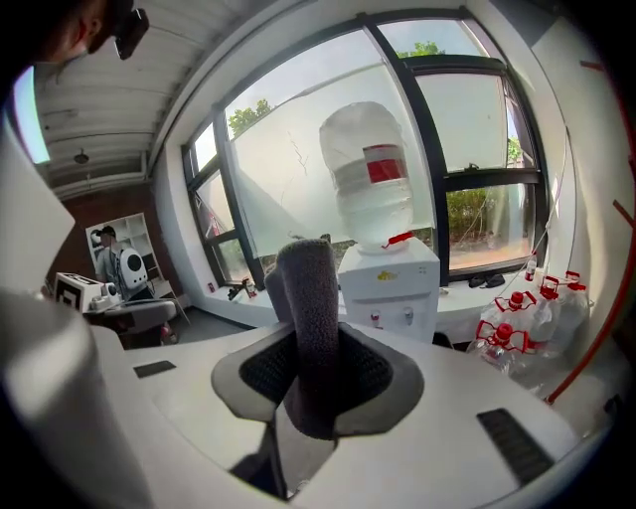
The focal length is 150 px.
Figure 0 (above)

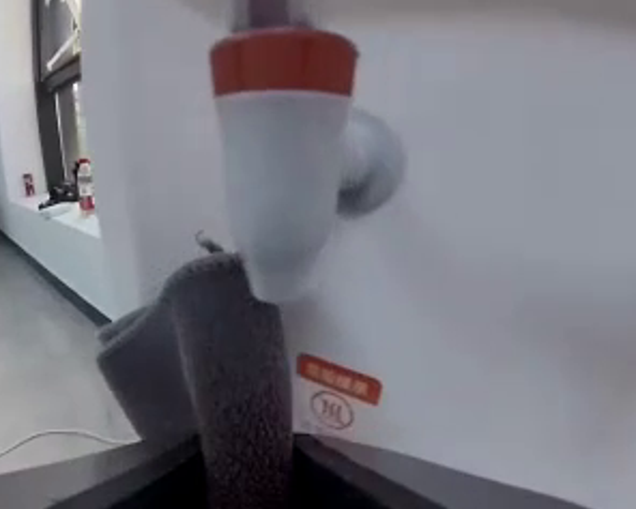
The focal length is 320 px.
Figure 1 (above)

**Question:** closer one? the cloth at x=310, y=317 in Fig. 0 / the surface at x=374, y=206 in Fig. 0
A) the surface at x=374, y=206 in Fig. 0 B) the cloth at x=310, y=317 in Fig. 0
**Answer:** B

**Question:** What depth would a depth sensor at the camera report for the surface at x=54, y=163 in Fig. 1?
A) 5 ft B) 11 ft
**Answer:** A

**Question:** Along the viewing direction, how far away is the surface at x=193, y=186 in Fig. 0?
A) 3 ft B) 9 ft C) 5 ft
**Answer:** C

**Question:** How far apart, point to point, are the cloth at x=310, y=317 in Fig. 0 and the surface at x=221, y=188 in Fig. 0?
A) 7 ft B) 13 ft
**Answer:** A

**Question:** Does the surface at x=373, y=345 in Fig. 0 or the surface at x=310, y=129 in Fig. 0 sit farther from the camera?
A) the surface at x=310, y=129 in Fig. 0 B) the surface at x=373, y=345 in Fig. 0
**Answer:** A

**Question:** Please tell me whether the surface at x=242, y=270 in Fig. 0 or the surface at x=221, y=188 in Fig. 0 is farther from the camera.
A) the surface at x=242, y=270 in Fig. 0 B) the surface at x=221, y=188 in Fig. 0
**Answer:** A

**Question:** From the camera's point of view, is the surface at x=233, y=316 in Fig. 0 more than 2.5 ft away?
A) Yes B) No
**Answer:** A

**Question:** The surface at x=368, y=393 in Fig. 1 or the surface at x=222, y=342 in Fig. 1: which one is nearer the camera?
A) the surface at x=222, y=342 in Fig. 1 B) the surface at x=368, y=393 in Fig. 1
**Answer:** A

